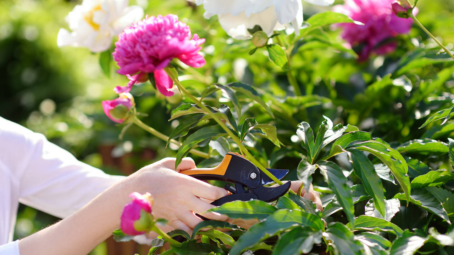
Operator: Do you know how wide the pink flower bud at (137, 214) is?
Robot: 1.6 inches.
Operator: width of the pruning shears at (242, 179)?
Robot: 2.6 inches.
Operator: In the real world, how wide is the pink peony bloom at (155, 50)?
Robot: 4.9 inches.
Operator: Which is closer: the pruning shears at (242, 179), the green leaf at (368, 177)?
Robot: The green leaf.
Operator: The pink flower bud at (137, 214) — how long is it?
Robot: 2.3 inches.
